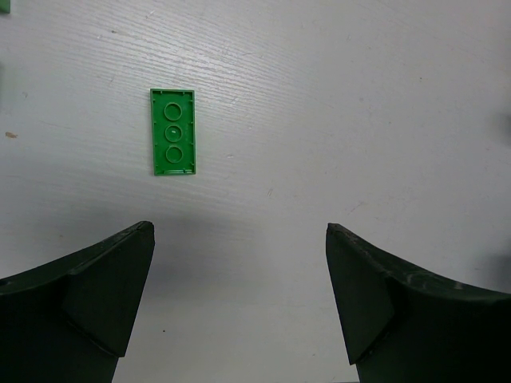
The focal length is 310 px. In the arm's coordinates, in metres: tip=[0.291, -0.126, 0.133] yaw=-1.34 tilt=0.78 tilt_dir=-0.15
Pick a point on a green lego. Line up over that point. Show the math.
Green lego: at (172, 108)
Where the gripper would land: (194, 191)
Gap right in the image: about -0.016 m
Gap up in the image: about 0.066 m
Image right, in the arm's axes = (cos(yaw), sin(yaw)) = (cos(-1.34), sin(-1.34)) = (0.229, -0.973)
Image up, in the arm's axes = (-sin(yaw), cos(yaw)) = (0.973, 0.229)
Move = gap right * image right + gap up * image up = -0.016 * (0.229, -0.973) + 0.066 * (0.973, 0.229) = (0.061, 0.031) m
Goal = tip + move = (0.291, -0.126) + (0.061, 0.031) = (0.352, -0.095) m
Distance to move = sqrt(0.061^2 + 0.031^2) = 0.068 m
Lined up already (within 0.02 m)? 0.068 >= 0.02, so no
